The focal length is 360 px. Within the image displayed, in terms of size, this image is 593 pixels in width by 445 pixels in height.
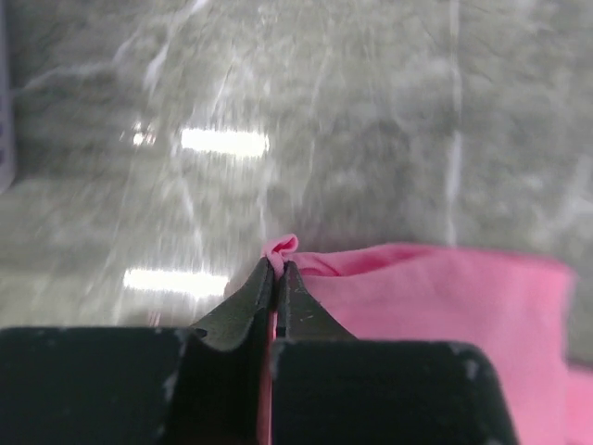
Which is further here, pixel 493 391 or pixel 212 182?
pixel 212 182

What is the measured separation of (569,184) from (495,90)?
59 millimetres

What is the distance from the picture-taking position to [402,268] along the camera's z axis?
0.173 meters

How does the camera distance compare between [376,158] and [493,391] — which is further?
[376,158]

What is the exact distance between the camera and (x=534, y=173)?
16.9 centimetres

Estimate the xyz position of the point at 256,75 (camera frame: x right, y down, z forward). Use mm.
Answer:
(-17, -66, 160)

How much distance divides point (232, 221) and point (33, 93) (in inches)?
4.16

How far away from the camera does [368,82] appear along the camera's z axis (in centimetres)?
16.1

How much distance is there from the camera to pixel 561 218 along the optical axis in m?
0.174

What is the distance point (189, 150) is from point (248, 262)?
0.060 m

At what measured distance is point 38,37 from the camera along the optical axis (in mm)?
157

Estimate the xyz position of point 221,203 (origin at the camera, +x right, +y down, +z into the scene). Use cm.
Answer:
(-3.5, -1.0, 17.2)

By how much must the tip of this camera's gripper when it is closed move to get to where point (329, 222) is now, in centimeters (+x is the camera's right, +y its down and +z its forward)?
(2.2, -1.9, 2.5)

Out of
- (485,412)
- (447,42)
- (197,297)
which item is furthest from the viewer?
(197,297)

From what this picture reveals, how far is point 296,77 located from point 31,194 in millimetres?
137

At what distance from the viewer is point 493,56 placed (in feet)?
0.520

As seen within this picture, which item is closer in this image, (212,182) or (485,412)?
(485,412)

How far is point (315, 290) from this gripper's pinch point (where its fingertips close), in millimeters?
33

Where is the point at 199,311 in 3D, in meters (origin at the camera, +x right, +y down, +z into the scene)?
(-0.048, 0.044, 0.184)

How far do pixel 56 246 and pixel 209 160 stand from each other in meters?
0.088

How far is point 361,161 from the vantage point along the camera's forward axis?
0.552 feet

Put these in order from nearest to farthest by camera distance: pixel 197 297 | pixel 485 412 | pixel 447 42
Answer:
pixel 485 412 → pixel 447 42 → pixel 197 297

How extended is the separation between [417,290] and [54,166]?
0.600 feet

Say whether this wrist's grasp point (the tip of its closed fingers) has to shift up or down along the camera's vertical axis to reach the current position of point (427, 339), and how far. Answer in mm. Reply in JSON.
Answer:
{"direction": "down", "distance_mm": 38}

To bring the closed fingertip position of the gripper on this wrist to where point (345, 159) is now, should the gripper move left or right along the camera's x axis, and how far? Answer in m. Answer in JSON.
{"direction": "right", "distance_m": 0.029}

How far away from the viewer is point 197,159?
0.168 metres

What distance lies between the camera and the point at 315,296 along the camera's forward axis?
0.577 ft
